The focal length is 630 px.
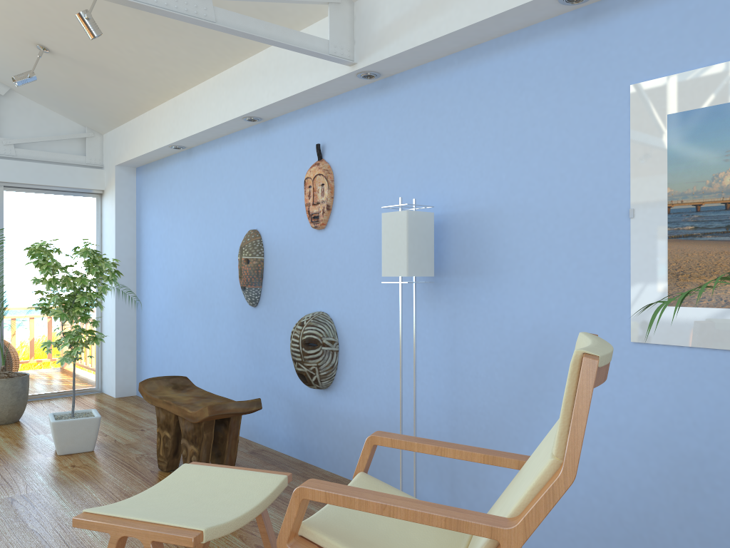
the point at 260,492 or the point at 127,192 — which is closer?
the point at 260,492

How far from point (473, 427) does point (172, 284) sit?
11.2ft

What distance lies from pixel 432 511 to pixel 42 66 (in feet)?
16.5

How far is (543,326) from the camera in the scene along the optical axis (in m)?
2.60

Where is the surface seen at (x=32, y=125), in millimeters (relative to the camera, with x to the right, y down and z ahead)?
(-3104, -1381, 5901)

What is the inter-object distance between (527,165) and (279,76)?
1794mm

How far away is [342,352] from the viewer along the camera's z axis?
11.9 ft

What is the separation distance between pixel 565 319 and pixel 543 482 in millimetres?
1123

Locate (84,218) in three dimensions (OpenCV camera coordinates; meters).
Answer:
(-2.76, -0.54, 6.22)

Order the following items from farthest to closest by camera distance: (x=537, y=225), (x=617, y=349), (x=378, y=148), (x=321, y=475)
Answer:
1. (x=321, y=475)
2. (x=378, y=148)
3. (x=537, y=225)
4. (x=617, y=349)

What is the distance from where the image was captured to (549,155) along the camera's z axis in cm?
258

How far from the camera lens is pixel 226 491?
7.26 feet

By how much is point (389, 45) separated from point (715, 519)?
236 centimetres

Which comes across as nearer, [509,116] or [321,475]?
[509,116]

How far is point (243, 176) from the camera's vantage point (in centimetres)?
451

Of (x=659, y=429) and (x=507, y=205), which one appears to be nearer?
(x=659, y=429)

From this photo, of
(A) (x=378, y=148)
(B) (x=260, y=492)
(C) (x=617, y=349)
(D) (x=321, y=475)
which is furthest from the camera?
(D) (x=321, y=475)

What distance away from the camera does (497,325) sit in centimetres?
278

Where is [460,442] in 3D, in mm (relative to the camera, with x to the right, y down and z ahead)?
(444, 783, 2948)

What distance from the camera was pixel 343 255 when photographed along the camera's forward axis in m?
3.63

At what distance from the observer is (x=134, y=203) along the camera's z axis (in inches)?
241

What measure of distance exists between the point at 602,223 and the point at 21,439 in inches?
164

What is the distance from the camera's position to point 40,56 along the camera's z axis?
187 inches
